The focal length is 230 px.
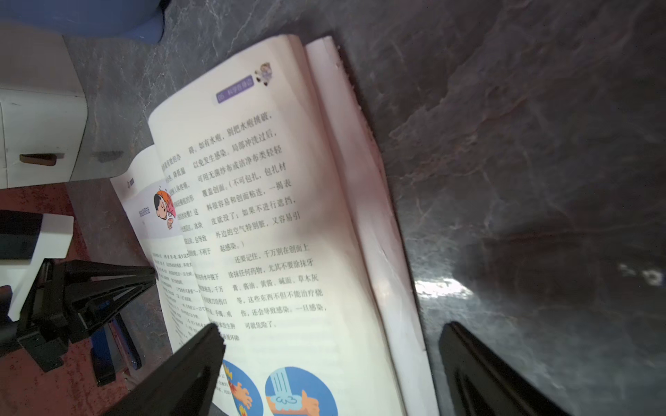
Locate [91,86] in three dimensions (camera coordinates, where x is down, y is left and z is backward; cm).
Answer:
(-15.3, 33.0, -32.4)

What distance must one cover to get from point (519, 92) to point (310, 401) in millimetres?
191

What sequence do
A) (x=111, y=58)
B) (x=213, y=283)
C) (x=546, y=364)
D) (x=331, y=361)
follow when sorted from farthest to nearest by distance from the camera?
(x=111, y=58), (x=213, y=283), (x=331, y=361), (x=546, y=364)

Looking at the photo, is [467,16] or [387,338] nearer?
[467,16]

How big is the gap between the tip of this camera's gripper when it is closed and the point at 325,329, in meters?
0.043

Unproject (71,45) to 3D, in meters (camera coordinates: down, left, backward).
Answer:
(-0.210, 0.365, -0.330)

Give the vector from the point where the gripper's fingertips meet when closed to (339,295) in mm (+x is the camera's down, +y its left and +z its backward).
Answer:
(-4, -6, -35)

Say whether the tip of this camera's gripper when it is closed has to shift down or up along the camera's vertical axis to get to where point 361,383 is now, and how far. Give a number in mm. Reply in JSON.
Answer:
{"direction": "down", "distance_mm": 47}

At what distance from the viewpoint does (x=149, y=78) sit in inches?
9.34

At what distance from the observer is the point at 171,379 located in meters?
0.067

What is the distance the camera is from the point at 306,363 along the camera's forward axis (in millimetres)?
145

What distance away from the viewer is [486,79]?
0.096m

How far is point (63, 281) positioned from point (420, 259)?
0.357 metres

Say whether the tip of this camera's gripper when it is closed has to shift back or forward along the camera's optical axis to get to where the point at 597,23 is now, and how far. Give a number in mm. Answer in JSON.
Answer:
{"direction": "back", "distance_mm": 17}

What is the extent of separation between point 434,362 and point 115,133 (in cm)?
42.4

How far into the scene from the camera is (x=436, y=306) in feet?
0.410

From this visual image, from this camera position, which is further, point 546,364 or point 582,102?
point 546,364

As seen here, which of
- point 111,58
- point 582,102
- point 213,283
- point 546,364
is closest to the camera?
point 582,102

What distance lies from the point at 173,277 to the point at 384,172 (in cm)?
25.4

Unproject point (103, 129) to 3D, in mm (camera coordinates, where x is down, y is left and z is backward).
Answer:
(-100, 321, -332)

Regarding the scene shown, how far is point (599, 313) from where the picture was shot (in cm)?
9.1

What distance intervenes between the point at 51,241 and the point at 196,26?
0.221 metres

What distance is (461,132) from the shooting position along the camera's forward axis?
104 mm

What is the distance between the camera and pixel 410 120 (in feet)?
0.375

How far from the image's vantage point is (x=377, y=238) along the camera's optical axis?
13.3 cm

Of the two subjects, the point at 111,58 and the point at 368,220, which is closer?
the point at 368,220

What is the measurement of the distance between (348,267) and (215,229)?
87 millimetres
